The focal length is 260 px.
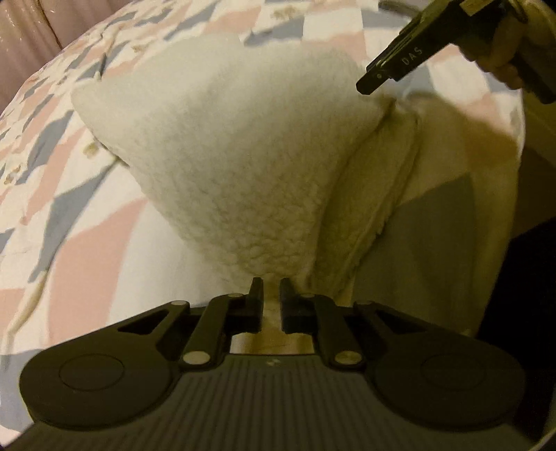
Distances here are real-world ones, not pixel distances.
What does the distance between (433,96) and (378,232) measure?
23.6 centimetres

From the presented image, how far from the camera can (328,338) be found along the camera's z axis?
0.070 meters

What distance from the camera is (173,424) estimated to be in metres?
0.036

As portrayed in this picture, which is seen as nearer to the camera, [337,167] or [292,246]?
[292,246]

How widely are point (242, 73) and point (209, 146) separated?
0.454 ft

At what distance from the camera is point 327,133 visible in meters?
0.220

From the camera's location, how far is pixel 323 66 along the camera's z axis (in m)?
0.279

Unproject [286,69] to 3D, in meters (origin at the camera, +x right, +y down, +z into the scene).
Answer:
(0.016, -0.186, 0.283)

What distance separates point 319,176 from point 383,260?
83 millimetres

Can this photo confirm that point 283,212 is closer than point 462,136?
Yes

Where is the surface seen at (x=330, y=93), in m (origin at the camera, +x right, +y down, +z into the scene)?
(0.061, -0.134, 0.248)

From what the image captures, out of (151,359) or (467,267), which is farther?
(467,267)

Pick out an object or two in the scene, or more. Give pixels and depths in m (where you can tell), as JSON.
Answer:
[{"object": "pink curtain", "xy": [41, 31]}, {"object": "cream fleece garment", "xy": [243, 146], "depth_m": 0.225}]

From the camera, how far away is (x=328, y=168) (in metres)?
0.205

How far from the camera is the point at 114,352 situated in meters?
0.054

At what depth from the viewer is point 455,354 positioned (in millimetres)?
51

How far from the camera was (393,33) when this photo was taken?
0.373m

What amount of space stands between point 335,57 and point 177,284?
328 mm
